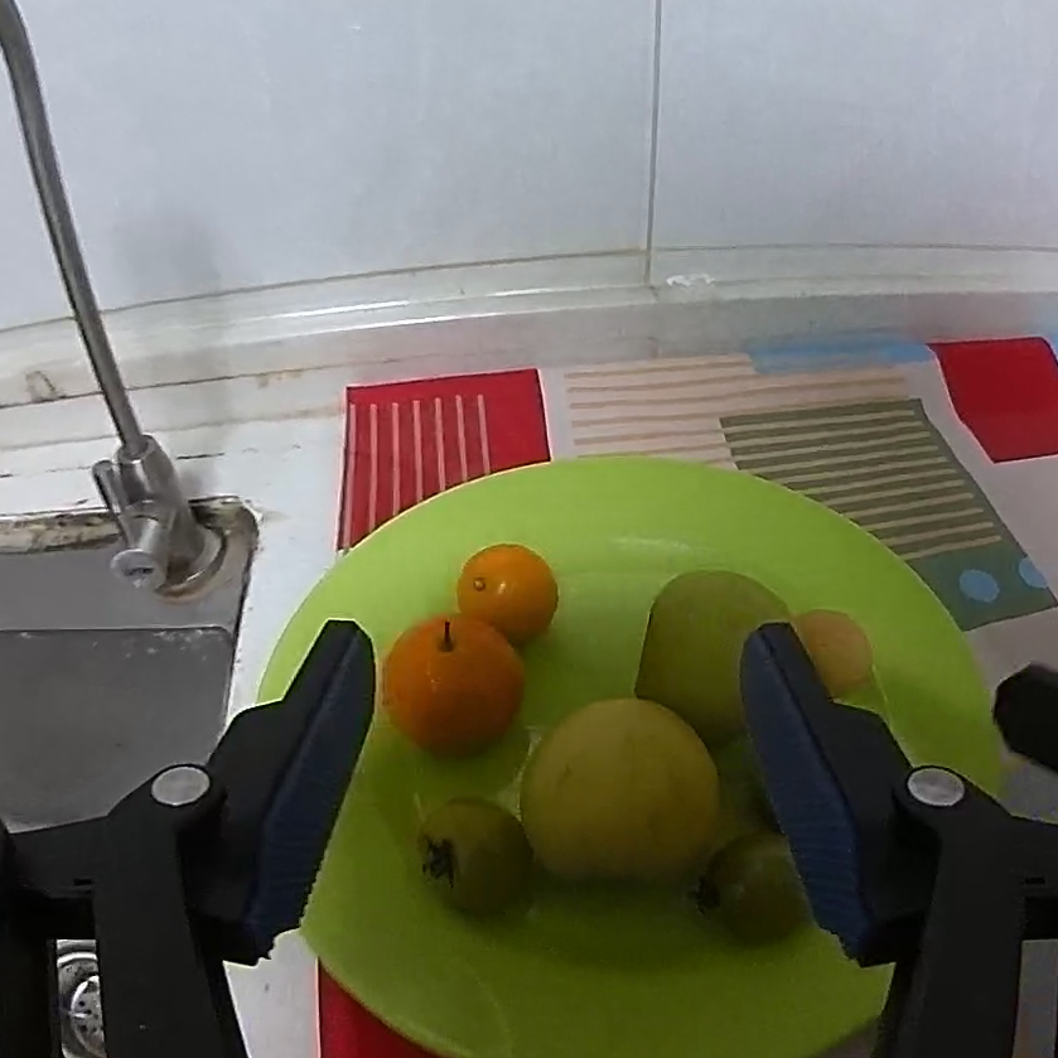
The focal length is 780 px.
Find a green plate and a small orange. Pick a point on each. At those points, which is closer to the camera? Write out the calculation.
Green plate: at (604, 991), depth ≈ 15.0 cm
Small orange: at (506, 587), depth ≈ 22.8 cm
Depths: 15.0 < 22.8
Closer to the camera: green plate
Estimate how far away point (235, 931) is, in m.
0.061
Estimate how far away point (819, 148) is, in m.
0.328
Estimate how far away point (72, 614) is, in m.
0.275
